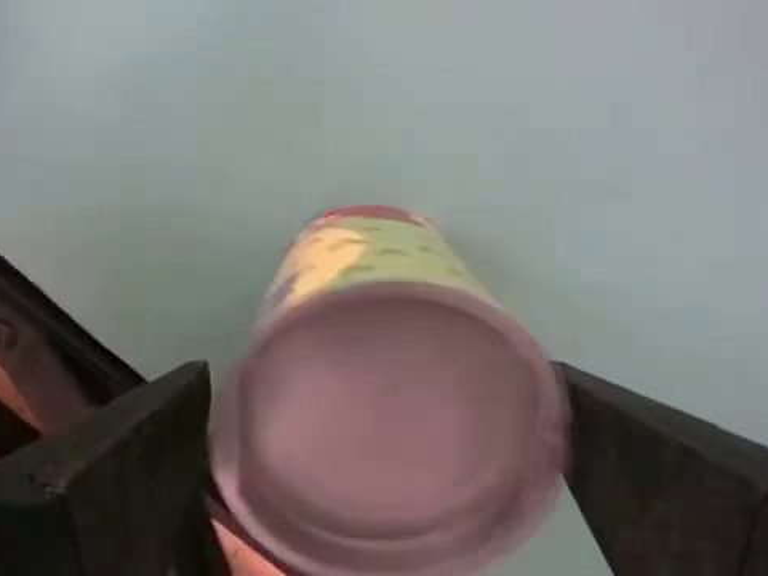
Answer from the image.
Looking at this photo, what's the depth of the can at (x=389, y=399)? Use centimetres. Answer: Roughly 9.5cm from the viewpoint.
How far should the hand move laterally to line up with the can at (x=389, y=399)? Use centimetres. Answer: Roughly 0.1cm to the right for the can at (x=389, y=399).
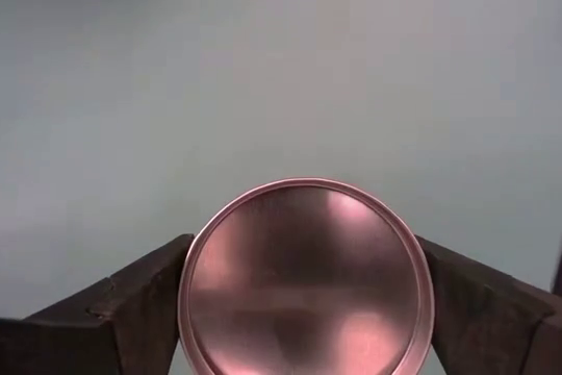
Looking at this photo, what's the depth of the silver-topped can at (x=305, y=280)? Use centimetres. Answer: Roughly 9.2cm from the viewpoint.
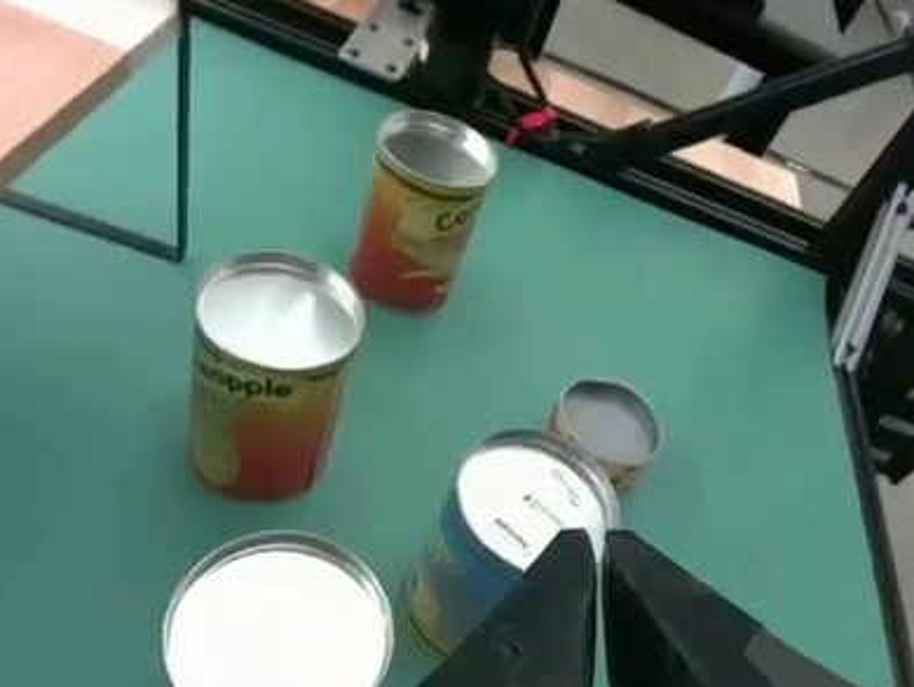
Looking at this photo, what's the depth of the corn can at (x=420, y=214)? Use centimetres. Answer: Roughly 41.2cm from the viewpoint.
